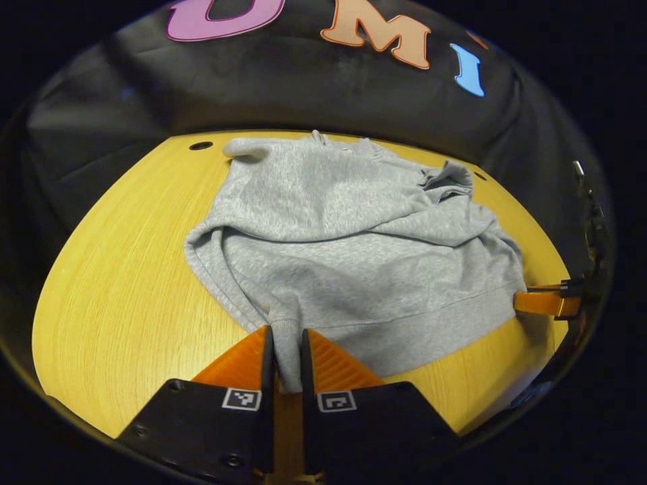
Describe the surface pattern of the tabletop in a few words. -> light wood grain
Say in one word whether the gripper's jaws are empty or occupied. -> occupied
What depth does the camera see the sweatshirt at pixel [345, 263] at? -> Depth: 18.6cm.
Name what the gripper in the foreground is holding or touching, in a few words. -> edge of a grey garment
